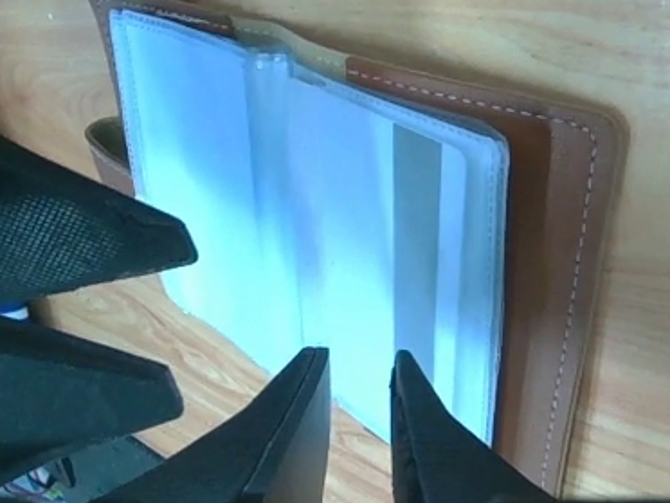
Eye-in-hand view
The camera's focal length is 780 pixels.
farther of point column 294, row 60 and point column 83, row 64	point column 83, row 64
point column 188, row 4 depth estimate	20 cm
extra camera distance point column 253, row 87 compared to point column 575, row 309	3 cm
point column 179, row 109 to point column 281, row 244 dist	4 cm
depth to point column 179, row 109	20 cm
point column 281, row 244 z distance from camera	20 cm
